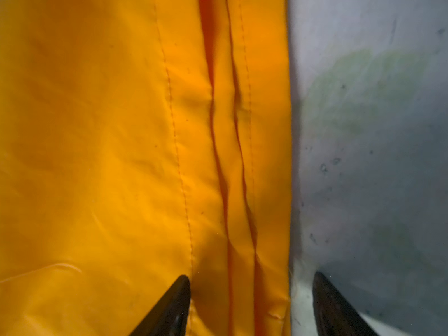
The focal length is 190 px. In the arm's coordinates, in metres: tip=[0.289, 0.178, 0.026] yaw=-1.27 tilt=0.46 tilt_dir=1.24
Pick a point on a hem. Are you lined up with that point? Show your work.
Hem: at (237, 174)
Where the gripper would land: (247, 278)
Error right in the picture ≈ -0.006 m
Error up in the picture ≈ 0.050 m
Picture right, in the arm's axes = (cos(yaw), sin(yaw)) = (cos(-1.27), sin(-1.27)) = (0.296, -0.955)
Picture up, in the arm's axes = (-sin(yaw), cos(yaw)) = (0.955, 0.296)
Move = error right * picture right + error up * picture up = -0.006 * (0.296, -0.955) + 0.050 * (0.955, 0.296) = (0.046, 0.021) m
New position = tip + move = (0.289, 0.178) + (0.046, 0.021) = (0.335, 0.199) m
Distance to move = sqrt(0.046^2 + 0.021^2) = 0.051 m
Lined up (within 0.02 m)? 0.051 >= 0.02, so no
